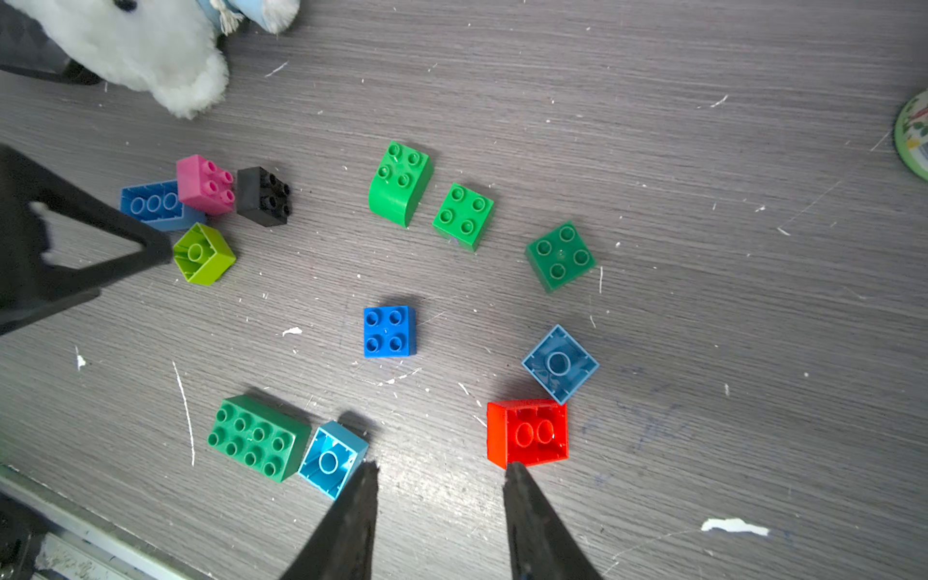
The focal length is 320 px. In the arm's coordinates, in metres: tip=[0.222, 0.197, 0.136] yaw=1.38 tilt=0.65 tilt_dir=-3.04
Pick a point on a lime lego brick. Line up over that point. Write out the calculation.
Lime lego brick: at (404, 172)
Where the gripper would land: (486, 411)
Offset right in the picture ≈ -0.054 m
Offset up in the picture ≈ 0.147 m
Picture right, in the arm's axes = (cos(yaw), sin(yaw)) = (cos(1.38), sin(1.38)) = (0.190, 0.982)
Picture up, in the arm's axes = (-sin(yaw), cos(yaw)) = (-0.982, 0.190)
Move = offset right * picture right + offset up * picture up = -0.054 * (0.190, 0.982) + 0.147 * (-0.982, 0.190) = (-0.155, -0.025) m
Target = tip + move = (0.222, 0.197) + (-0.155, -0.025) = (0.067, 0.172) m
Distance to move = sqrt((-0.155)^2 + (-0.025)^2) = 0.157 m
Lined up already (within 0.02 m)? 0.157 >= 0.02, so no
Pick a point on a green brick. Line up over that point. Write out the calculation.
Green brick: at (256, 433)
Where the gripper would land: (486, 411)
Offset right in the picture ≈ -0.158 m
Offset up in the picture ≈ -0.020 m
Picture right, in the arm's axes = (cos(yaw), sin(yaw)) = (cos(1.38), sin(1.38)) = (0.190, 0.982)
Picture up, in the arm's axes = (-sin(yaw), cos(yaw)) = (-0.982, 0.190)
Move = offset right * picture right + offset up * picture up = -0.158 * (0.190, 0.982) + (-0.020) * (-0.982, 0.190) = (-0.010, -0.159) m
Target = tip + move = (0.222, 0.197) + (-0.010, -0.159) = (0.212, 0.038) m
Distance to move = sqrt((-0.010)^2 + (-0.159)^2) = 0.159 m
Lined up already (within 0.02 m)? 0.159 >= 0.02, so no
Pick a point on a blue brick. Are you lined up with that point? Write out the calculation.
Blue brick: at (558, 363)
Where the gripper would land: (486, 411)
Offset right in the picture ≈ 0.044 m
Offset up in the picture ≈ 0.027 m
Picture right, in the arm's axes = (cos(yaw), sin(yaw)) = (cos(1.38), sin(1.38)) = (0.190, 0.982)
Picture up, in the arm's axes = (-sin(yaw), cos(yaw)) = (-0.982, 0.190)
Move = offset right * picture right + offset up * picture up = 0.044 * (0.190, 0.982) + 0.027 * (-0.982, 0.190) = (-0.018, 0.048) m
Target = tip + move = (0.222, 0.197) + (-0.018, 0.048) = (0.204, 0.245) m
Distance to move = sqrt((-0.018)^2 + 0.048^2) = 0.051 m
Lined up (within 0.02 m)? 0.051 >= 0.02, so no
